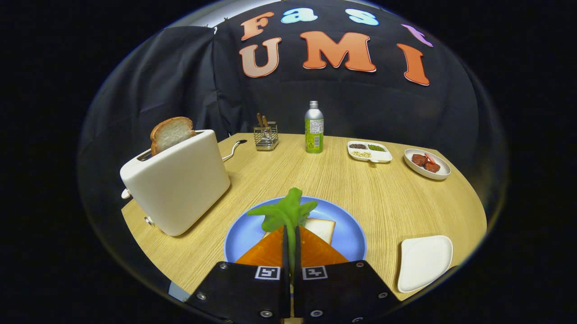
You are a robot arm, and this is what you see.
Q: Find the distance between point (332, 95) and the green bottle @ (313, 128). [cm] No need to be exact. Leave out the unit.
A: 35
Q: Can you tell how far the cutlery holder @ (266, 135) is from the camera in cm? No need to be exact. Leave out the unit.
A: 53
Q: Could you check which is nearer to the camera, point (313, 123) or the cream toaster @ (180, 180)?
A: cream toaster @ (180, 180)
